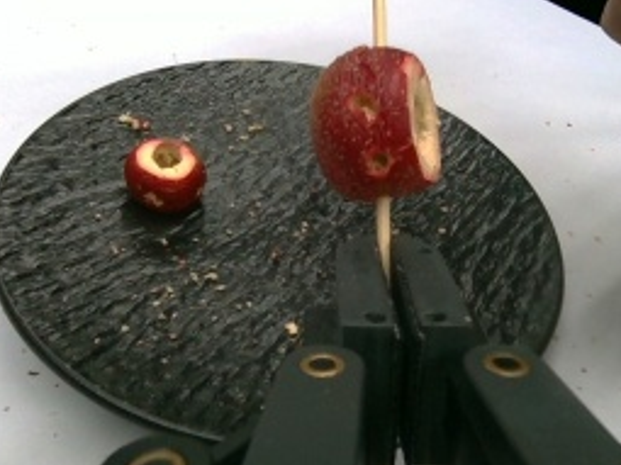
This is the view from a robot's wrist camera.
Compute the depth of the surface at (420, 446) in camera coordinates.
about 77 millimetres
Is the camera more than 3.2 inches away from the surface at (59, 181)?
yep
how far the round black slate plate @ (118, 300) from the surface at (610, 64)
about 402 millimetres
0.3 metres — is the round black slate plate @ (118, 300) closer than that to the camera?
yep
